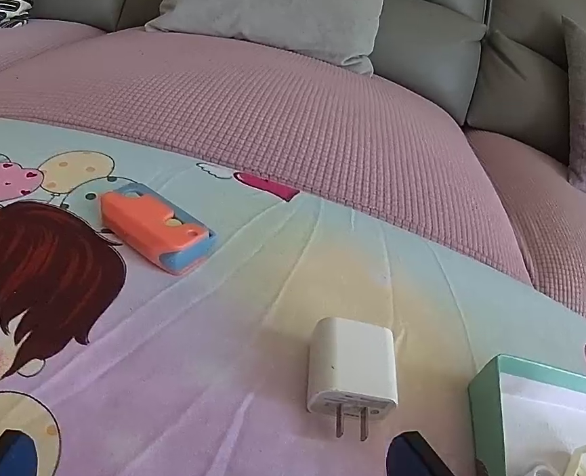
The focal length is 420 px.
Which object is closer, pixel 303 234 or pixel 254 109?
pixel 303 234

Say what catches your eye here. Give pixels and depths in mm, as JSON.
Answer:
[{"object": "orange-and-blue toy", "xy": [158, 228], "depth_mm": 229}, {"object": "white charger plug", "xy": [351, 374], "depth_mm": 182}]

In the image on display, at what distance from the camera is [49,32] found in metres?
0.694

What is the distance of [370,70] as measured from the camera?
704mm

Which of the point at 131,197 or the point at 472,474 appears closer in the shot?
the point at 472,474

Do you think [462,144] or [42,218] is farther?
[462,144]

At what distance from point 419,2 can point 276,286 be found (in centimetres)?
82.9

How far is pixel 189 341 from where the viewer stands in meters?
0.196

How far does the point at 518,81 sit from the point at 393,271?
753 millimetres

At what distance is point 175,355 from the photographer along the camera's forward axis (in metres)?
0.187

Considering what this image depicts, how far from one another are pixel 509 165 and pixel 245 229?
1.944 ft

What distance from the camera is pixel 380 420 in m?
0.191

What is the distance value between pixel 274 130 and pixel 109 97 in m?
0.185

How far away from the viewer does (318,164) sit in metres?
0.393

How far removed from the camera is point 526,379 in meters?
0.215

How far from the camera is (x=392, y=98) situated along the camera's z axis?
646 mm

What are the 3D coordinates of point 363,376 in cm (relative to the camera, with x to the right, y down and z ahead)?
(3.4, 6.2, 18.3)

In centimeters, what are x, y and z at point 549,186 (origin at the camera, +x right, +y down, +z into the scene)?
(43.3, -10.5, 60.1)
